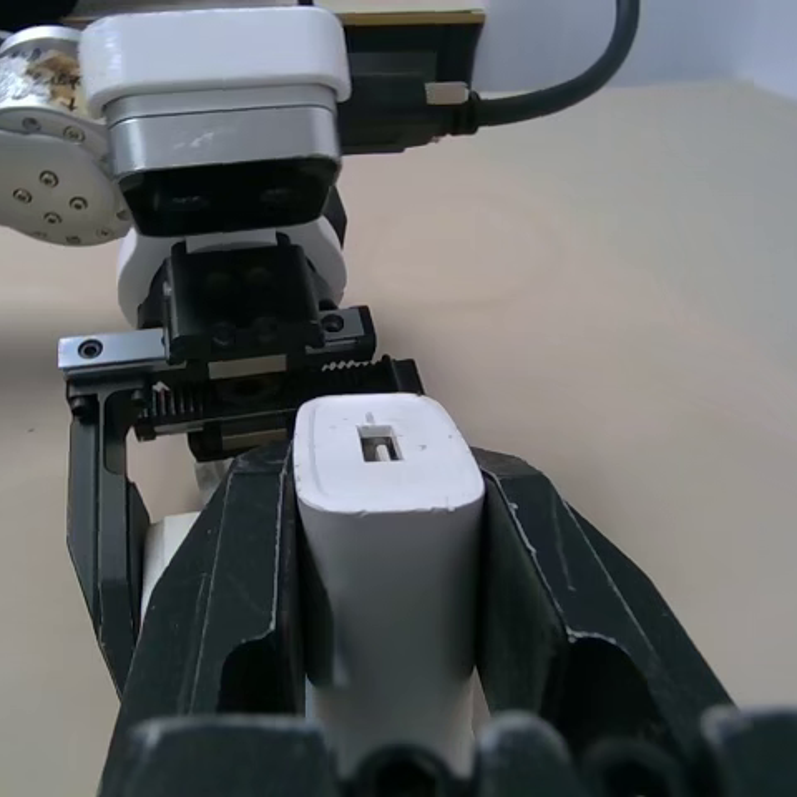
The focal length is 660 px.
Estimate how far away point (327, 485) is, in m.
0.074
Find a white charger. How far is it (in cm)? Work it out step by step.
Pixel: (389, 482)
Edges: (324, 587), (475, 581)
Size in pixels = √((475 − 324)² + (587 − 581)²) = 151 px
Physical size ≈ 1.7 cm
Distance from the camera = focal length × physical size ÷ size in pixels = 660 × 1.7 ÷ 151 = 7.4 cm
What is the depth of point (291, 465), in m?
0.082
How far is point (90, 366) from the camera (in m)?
0.151
